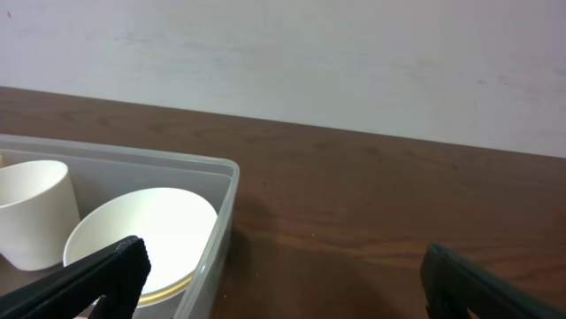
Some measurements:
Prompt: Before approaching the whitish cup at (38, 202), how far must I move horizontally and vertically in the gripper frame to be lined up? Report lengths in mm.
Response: 200 mm left, 59 mm down.

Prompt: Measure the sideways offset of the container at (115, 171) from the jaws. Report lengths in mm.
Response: 173 mm left.

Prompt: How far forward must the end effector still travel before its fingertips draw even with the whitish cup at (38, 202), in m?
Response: 0.124 m.

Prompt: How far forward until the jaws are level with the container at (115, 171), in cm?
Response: 19.1 cm.

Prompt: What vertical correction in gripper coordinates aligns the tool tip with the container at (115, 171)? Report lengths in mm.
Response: 64 mm down.

